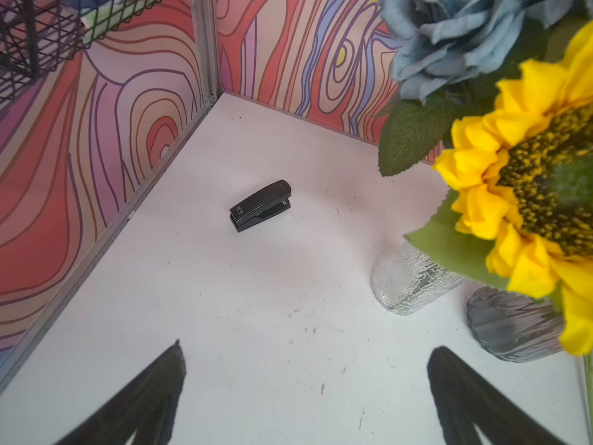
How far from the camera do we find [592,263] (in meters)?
0.078

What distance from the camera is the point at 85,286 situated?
0.327 metres

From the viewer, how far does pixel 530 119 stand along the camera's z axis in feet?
0.265

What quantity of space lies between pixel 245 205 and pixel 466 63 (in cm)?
31.5

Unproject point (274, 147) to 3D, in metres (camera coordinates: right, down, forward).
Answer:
(-0.045, -0.144, 0.509)

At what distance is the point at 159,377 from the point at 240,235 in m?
0.319

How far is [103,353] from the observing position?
29.4 centimetres

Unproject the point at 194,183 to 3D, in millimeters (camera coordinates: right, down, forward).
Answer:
(-173, -62, 430)

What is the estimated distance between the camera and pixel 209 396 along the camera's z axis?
0.948 ft

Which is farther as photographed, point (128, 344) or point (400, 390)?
point (400, 390)

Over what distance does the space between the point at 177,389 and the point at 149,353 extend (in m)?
0.259

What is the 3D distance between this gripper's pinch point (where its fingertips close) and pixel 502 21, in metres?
0.168

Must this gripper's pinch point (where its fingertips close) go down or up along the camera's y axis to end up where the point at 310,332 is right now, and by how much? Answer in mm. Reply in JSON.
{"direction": "down", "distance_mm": 92}

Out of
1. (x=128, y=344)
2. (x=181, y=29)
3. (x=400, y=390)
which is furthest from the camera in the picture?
(x=181, y=29)

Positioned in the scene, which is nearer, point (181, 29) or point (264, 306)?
point (264, 306)

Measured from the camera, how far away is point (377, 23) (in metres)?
0.437

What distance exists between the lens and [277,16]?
463 millimetres

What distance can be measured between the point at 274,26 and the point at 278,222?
359 mm

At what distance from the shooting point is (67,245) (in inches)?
13.65

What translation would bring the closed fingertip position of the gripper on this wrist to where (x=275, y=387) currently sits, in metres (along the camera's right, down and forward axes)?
(-0.028, 0.137, 0.207)

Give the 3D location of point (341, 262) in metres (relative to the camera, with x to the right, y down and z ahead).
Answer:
(0.075, 0.061, 0.403)

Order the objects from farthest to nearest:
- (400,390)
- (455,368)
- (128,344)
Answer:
1. (400,390)
2. (128,344)
3. (455,368)

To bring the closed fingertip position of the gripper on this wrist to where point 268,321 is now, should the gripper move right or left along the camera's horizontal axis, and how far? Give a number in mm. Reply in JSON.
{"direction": "left", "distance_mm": 41}

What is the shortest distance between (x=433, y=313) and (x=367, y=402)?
165 millimetres

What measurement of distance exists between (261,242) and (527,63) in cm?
35.5

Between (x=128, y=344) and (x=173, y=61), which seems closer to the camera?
(x=128, y=344)

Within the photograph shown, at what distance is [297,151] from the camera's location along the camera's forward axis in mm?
515
